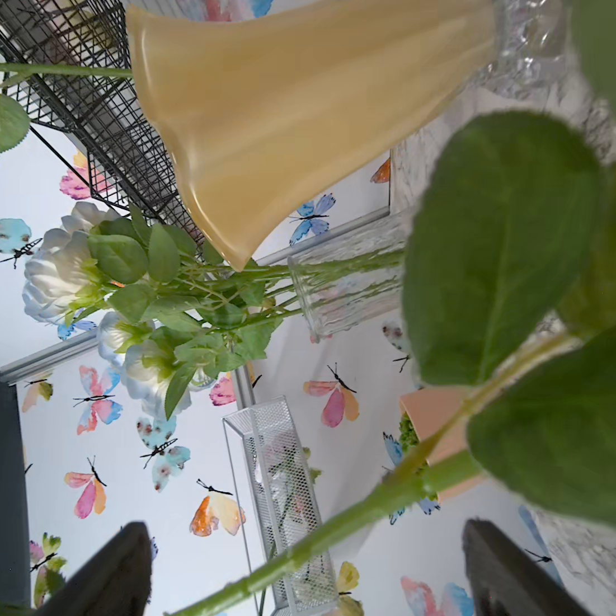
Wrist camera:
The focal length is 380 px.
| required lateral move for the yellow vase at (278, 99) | left |
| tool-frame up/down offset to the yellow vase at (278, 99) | 4 inches up |
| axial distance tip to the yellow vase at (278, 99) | 6 inches |
